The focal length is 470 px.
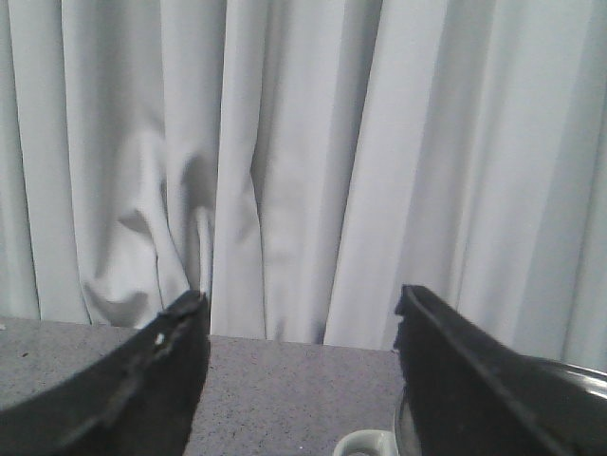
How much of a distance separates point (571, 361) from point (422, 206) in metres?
0.311

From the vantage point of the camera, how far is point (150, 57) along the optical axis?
596mm

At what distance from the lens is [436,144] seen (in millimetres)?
595

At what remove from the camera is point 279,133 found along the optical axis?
62.1 centimetres

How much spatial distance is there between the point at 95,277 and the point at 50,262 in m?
0.065

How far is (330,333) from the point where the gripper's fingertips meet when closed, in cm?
55.6

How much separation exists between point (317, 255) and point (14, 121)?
1.365 feet

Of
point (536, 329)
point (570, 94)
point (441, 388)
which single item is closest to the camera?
point (441, 388)

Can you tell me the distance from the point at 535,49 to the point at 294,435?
0.511 metres

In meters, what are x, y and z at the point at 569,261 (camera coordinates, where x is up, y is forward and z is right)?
(-0.069, 0.616, 0.346)

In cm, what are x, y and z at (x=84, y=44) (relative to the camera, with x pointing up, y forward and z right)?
(19.3, 55.4, -25.7)

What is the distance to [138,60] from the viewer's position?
59.9cm

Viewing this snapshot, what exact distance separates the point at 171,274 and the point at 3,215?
228 millimetres

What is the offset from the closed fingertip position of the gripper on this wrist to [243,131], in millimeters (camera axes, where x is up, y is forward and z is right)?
(130, 469, -76)

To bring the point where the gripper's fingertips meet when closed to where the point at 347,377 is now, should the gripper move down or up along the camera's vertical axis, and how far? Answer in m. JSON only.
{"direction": "down", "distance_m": 0.176}

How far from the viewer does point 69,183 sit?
0.599 metres

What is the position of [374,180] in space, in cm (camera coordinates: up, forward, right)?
(3.7, 59.5, 8.9)

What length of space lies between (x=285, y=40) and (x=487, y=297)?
42.7cm

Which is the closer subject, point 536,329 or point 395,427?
point 395,427

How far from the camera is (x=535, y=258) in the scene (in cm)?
60.3

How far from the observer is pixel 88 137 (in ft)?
1.903

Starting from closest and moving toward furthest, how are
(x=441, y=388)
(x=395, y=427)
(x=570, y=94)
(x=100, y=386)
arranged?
(x=100, y=386) < (x=441, y=388) < (x=395, y=427) < (x=570, y=94)

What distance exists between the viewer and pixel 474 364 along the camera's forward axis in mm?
76

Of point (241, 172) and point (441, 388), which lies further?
point (241, 172)

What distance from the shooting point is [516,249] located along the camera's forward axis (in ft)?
1.990

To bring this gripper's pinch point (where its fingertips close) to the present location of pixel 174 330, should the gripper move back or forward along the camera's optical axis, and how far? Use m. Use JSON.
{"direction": "back", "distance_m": 0.030}

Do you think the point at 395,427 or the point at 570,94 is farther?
the point at 570,94
